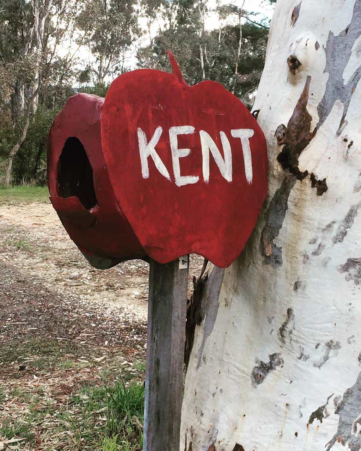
farther one between the red painted metal apple at [183, 164] and the dark mailbox opening at [75, 174]	the dark mailbox opening
the dark mailbox opening at [75, 174] / the point at [325, 133] distance	2 feet
shallower of the point at [157, 128] and the point at [171, 335]	the point at [157, 128]
the apple stem at [175, 67] depth value	4 feet
lens-to-point at [325, 133] distance	4 feet
the point at [164, 138] z-depth	4 feet
